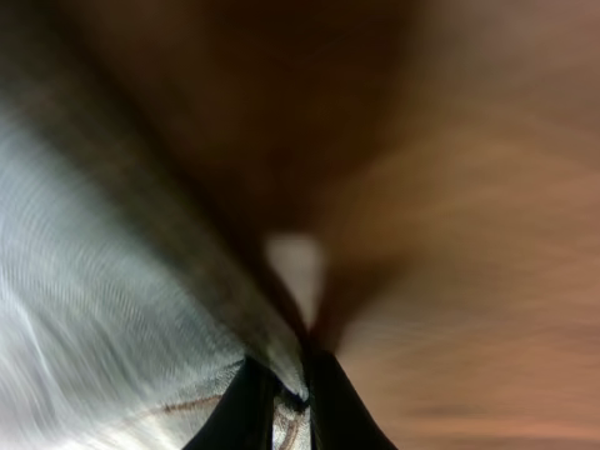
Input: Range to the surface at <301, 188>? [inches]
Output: About 2.7 in from the camera.
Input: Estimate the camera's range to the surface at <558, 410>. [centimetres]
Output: The depth is 11.2 cm.
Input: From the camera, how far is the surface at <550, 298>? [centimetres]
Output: Somewhere near 8.8 cm.
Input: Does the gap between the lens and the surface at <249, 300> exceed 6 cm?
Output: Yes.
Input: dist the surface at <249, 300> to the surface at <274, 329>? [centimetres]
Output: roughly 1.0 cm
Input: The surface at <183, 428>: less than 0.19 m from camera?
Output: Yes.
